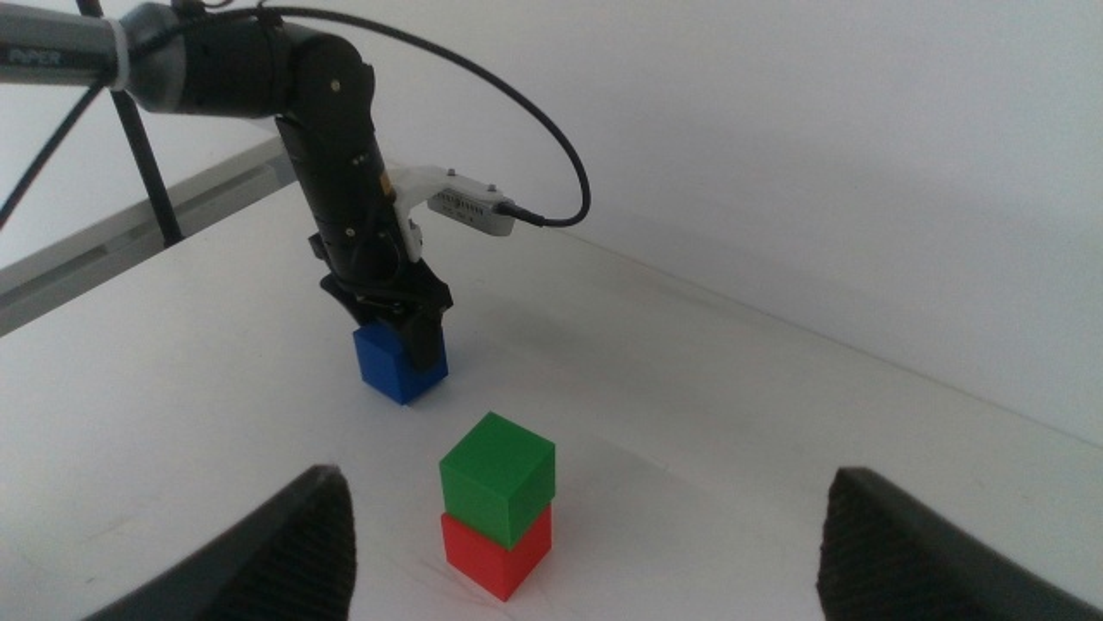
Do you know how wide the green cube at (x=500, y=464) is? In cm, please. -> 6.8 cm.
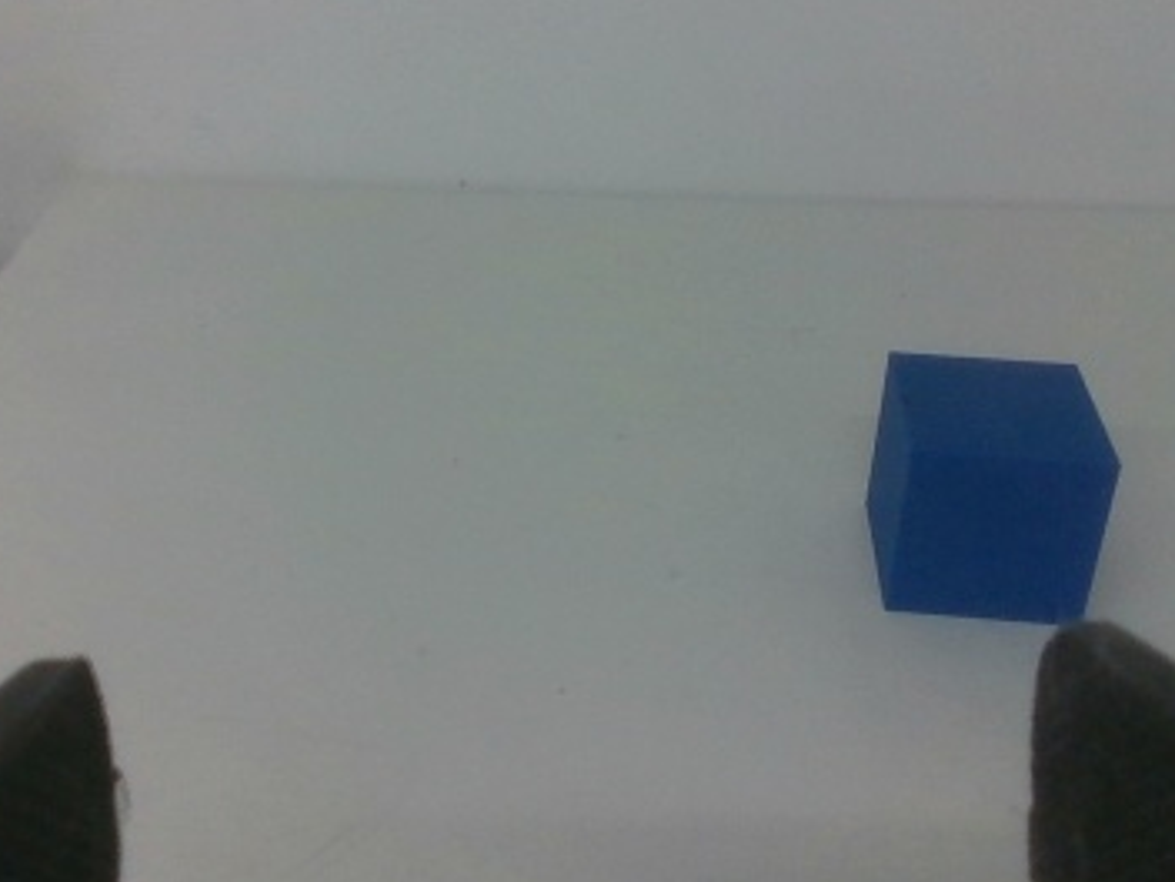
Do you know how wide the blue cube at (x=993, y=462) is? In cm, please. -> 5.8 cm.
